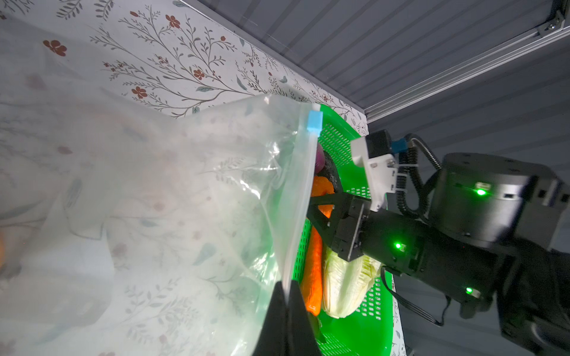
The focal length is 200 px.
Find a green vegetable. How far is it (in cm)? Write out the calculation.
Location: (347, 277)
Edge pixels: (323, 280), (367, 290)
Size in pixels = sqrt((367 - 323)^2 + (290 - 280)^2) = 45 px
Real size ≈ 7.9 cm
Distance = focal length * real size / size in pixels = 200 * 7.9 / 45 = 35.1 cm
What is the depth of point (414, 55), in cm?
50.5
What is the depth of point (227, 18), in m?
0.388
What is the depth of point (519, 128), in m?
0.476
